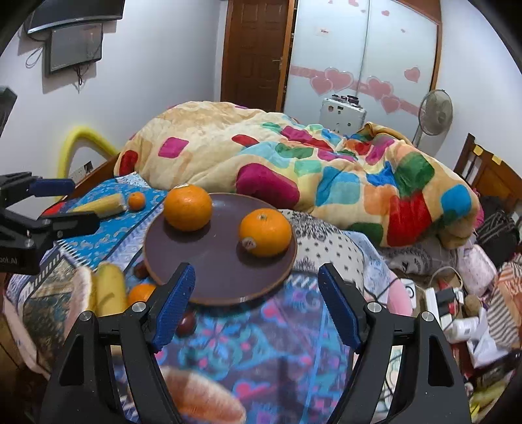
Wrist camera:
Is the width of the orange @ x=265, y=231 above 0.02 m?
yes
